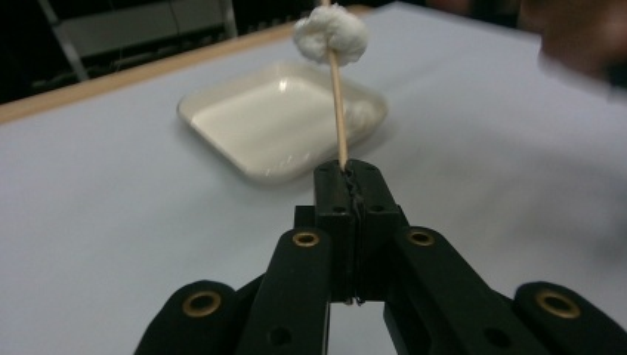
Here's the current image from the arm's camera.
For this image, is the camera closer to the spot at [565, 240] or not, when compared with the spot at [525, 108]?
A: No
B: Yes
B
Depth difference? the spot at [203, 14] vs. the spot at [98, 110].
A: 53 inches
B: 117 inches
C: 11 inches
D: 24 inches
A
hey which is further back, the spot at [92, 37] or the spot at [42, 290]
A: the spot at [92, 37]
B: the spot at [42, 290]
A
